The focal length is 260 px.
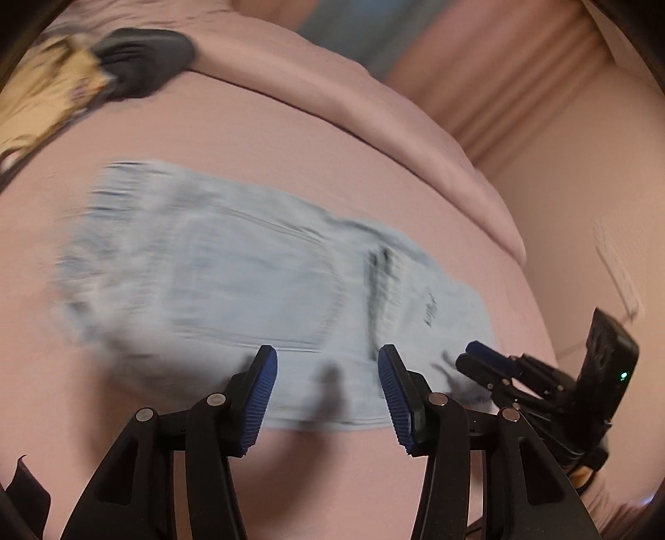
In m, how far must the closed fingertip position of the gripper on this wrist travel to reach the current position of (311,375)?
0.03

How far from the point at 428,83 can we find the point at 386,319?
4.495ft

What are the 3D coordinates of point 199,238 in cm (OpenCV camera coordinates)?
(-8.6, -2.8, 15.0)

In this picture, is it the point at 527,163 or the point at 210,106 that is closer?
the point at 210,106

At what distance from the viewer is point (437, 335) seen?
0.757 feet

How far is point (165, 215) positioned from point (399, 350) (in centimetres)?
20.0

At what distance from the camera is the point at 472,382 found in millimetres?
220

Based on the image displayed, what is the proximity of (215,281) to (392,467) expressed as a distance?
0.585 feet

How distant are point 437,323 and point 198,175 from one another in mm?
253

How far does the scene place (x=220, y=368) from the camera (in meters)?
0.12

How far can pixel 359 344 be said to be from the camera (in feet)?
0.59

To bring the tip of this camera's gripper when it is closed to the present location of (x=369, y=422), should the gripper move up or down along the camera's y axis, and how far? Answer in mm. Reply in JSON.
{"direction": "down", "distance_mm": 62}

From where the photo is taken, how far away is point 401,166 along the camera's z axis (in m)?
0.57

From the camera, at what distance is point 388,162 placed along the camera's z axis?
1.764 ft

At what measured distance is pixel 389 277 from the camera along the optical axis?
0.23 metres

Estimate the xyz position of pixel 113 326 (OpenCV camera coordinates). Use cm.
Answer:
(-11.7, 2.4, 9.9)

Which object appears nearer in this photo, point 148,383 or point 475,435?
point 475,435

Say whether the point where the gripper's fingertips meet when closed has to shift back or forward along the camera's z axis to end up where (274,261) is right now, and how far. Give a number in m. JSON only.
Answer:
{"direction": "forward", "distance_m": 0.044}

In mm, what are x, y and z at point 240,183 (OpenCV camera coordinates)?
(-76, -81, 193)

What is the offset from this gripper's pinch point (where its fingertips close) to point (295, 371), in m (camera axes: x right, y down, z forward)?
(-0.022, 0.019, 0.017)

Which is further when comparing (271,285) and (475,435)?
(271,285)

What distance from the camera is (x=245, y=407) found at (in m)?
0.07

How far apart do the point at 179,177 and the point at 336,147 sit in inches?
13.46

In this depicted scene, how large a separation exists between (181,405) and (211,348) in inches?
1.44

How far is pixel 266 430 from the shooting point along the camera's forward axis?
12.6 cm

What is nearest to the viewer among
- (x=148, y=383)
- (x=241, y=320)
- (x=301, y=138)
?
(x=148, y=383)

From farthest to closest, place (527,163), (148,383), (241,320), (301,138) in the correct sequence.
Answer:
1. (527,163)
2. (301,138)
3. (241,320)
4. (148,383)
